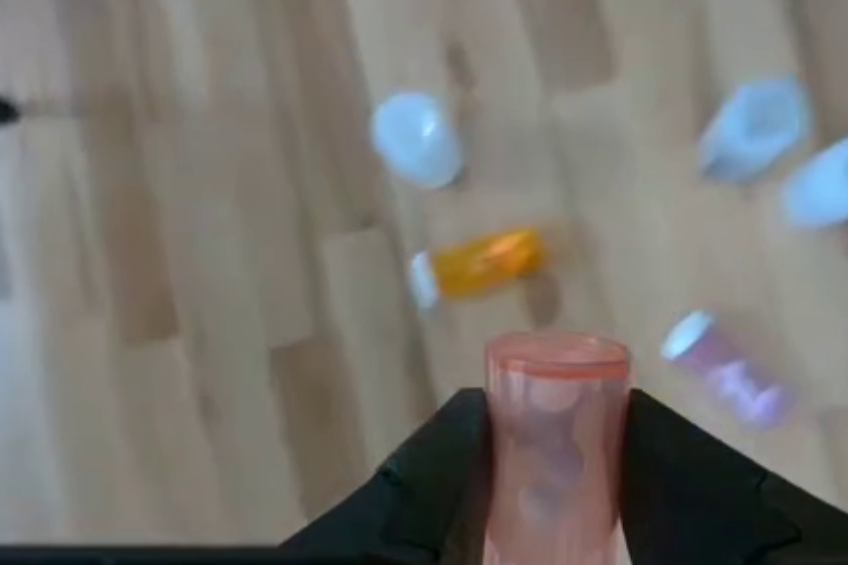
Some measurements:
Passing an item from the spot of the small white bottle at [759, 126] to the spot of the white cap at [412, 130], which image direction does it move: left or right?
Left.

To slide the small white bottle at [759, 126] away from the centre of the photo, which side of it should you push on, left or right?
Left.

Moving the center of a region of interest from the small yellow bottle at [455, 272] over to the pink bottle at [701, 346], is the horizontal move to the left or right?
Right.

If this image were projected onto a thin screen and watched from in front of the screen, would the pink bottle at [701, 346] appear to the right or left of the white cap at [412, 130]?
Right.

